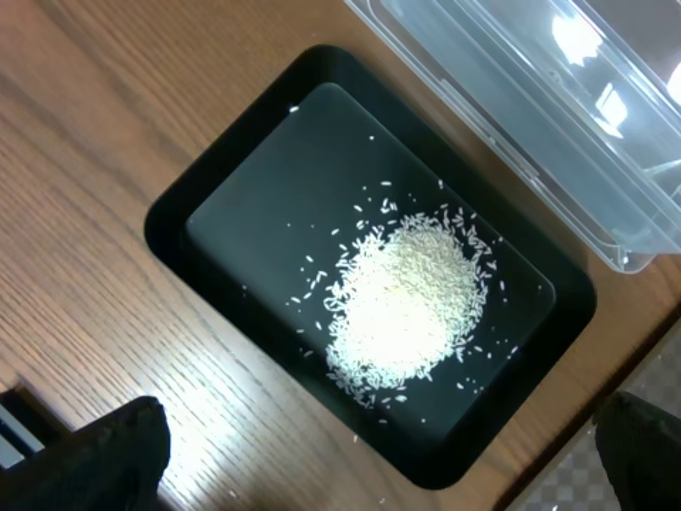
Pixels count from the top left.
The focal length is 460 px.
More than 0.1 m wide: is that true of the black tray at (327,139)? yep
